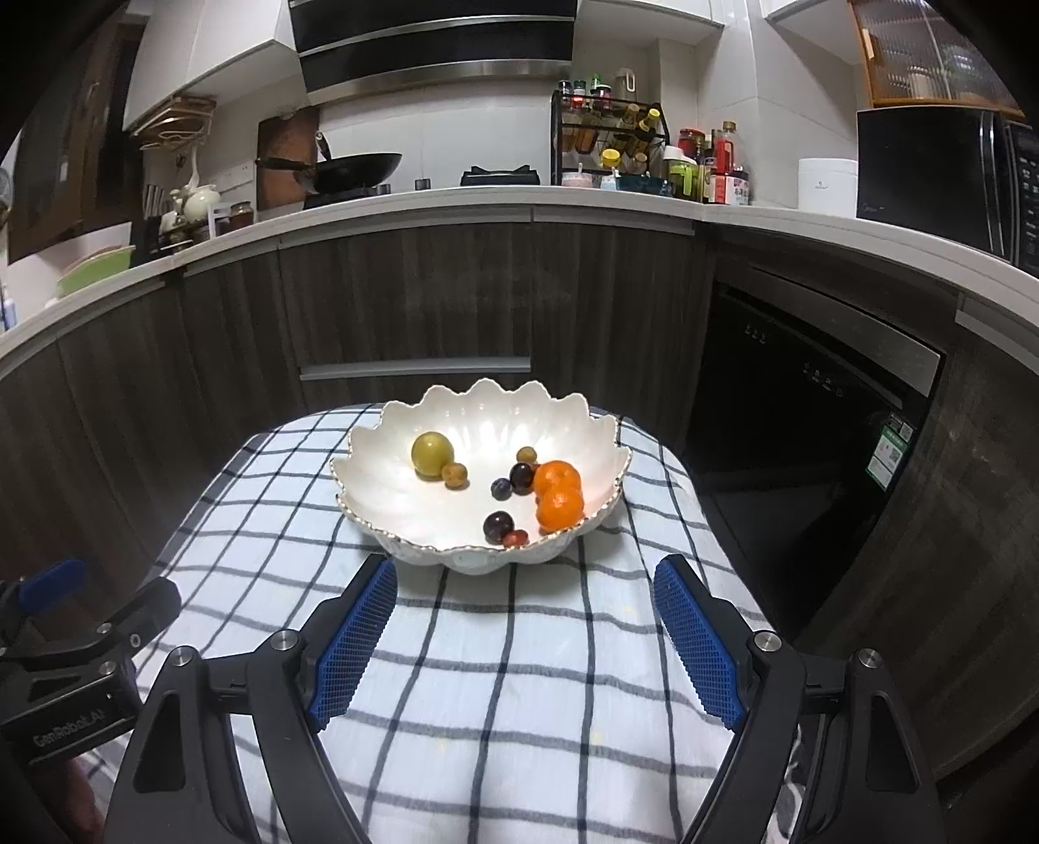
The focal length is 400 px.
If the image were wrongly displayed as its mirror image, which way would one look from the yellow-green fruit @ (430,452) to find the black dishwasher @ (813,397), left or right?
left
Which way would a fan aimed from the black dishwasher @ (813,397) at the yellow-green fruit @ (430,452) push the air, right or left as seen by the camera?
left
